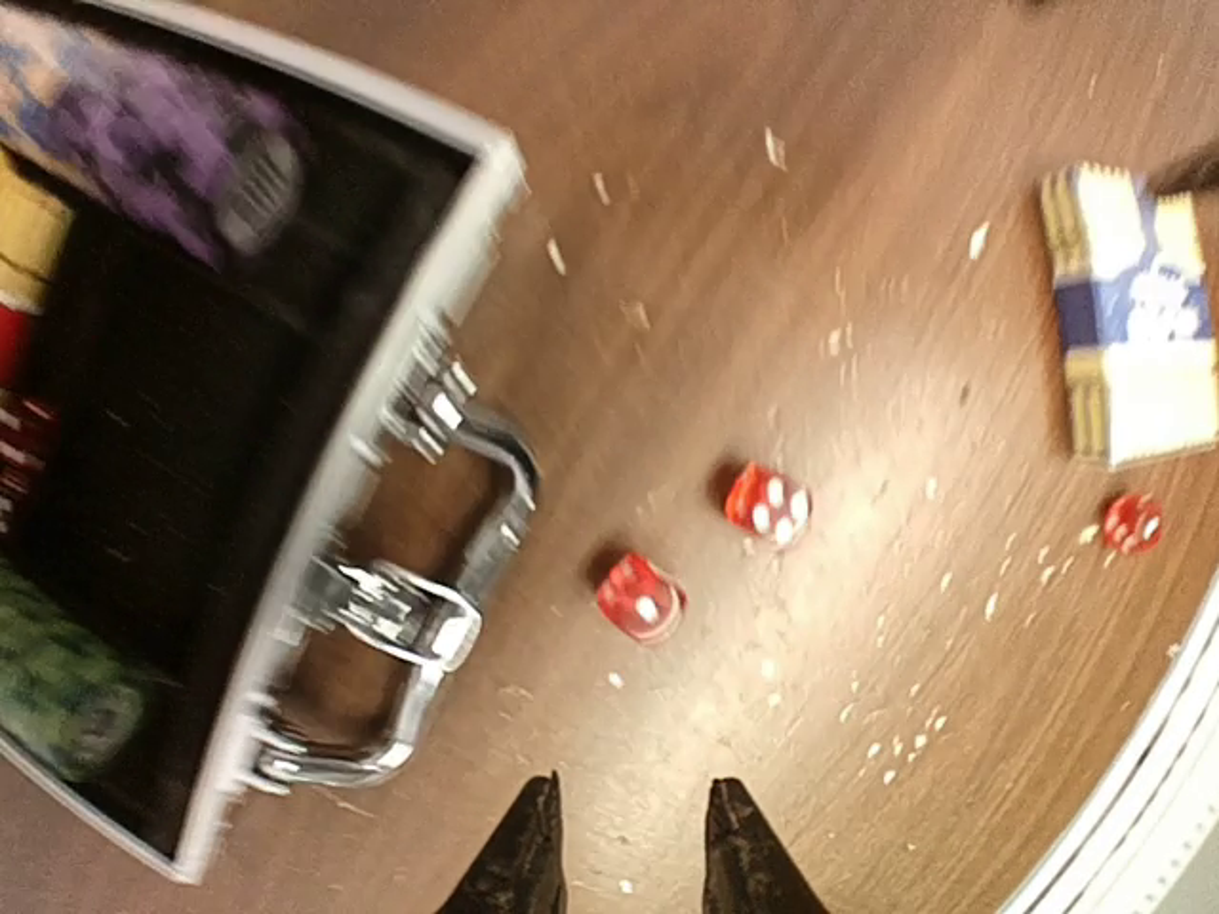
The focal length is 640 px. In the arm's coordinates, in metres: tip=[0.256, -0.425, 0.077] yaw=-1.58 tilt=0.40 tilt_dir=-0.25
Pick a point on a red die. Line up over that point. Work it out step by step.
Red die: pixel (640, 598)
Spot straight below the gripper: (605, 668)
Gap right in the picture ≈ 0.008 m
Gap up in the picture ≈ 0.022 m
Picture right, in the arm's axes = (cos(yaw), sin(yaw)) = (cos(-1.58), sin(-1.58)) = (-0.009, -1.000)
Picture up, in the arm's axes = (-sin(yaw), cos(yaw)) = (1.000, -0.009)
Move = gap right * picture right + gap up * picture up = 0.008 * (-0.009, -1.000) + 0.022 * (1.000, -0.009) = (0.022, -0.008) m
Target = tip + move = (0.256, -0.425) + (0.022, -0.008) = (0.278, -0.433) m
Distance to move = sqrt(0.022^2 + (-0.008)^2) = 0.023 m
Lined up before moving (within 0.02 m)? 0.023 >= 0.02, so no
